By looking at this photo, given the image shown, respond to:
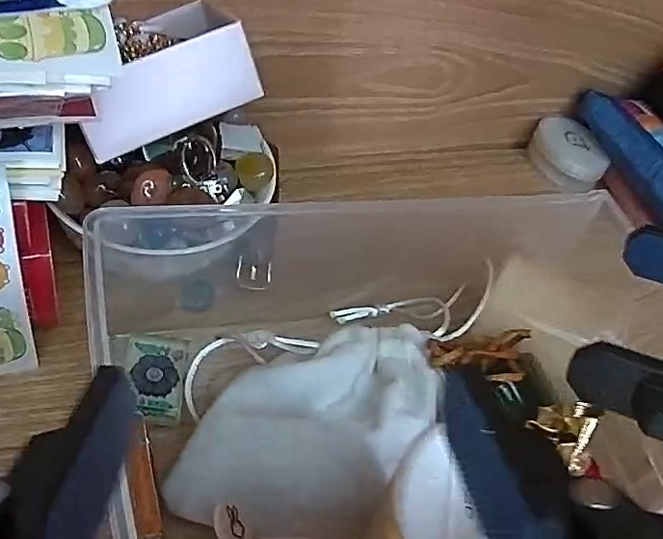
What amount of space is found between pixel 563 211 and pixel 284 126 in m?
0.165

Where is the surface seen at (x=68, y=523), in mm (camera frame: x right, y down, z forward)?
(-38, 38, 75)

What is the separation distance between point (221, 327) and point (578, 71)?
1.093 feet

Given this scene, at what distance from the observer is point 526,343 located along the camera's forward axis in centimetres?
24.7

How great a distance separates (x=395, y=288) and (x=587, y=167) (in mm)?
222

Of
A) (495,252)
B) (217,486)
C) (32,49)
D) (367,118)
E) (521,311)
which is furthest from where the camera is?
(367,118)

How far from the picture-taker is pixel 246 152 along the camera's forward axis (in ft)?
0.864

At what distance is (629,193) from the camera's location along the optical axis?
1.367 ft

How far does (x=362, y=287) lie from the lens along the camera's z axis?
0.283 meters

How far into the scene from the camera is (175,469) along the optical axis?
0.659 feet

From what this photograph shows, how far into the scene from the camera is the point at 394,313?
0.967 feet

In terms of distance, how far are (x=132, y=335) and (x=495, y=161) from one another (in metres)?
0.300

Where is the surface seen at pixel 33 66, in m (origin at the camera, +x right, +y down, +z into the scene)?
(-0.084, -0.056, 0.144)

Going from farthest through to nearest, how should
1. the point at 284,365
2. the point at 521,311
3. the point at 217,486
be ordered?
the point at 521,311 > the point at 284,365 > the point at 217,486

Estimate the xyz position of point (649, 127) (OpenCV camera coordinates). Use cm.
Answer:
(24.3, -10.2, 39.4)

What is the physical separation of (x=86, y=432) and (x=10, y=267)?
0.116 metres

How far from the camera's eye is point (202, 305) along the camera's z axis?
0.853ft

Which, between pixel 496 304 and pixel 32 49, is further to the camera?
pixel 496 304

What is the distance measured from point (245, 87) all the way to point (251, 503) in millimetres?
154

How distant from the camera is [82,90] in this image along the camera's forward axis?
15.0 cm

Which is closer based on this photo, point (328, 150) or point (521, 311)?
point (521, 311)

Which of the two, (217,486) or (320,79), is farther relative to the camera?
(320,79)

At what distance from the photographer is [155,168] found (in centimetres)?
22.5
